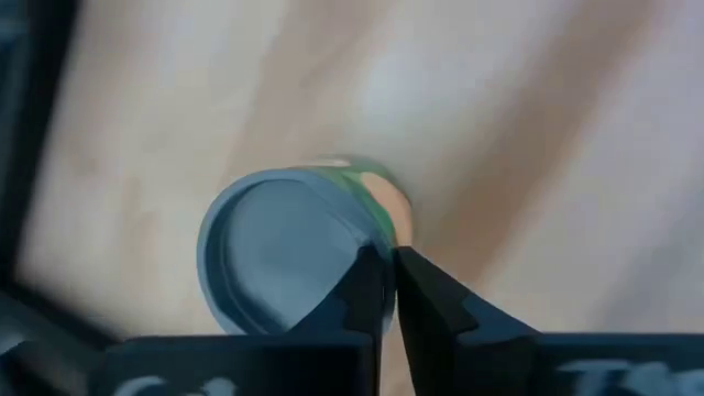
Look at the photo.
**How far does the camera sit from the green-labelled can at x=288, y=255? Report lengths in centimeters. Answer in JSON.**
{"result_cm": 11.7}

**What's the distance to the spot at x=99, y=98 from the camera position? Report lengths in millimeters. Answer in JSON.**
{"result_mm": 178}

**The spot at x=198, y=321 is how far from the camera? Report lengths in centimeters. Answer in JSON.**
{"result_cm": 18.9}

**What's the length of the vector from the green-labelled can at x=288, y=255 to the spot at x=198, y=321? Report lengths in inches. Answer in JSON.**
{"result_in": 4.2}

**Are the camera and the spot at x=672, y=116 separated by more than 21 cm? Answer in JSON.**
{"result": false}

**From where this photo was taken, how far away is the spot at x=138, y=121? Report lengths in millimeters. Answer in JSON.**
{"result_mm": 176}

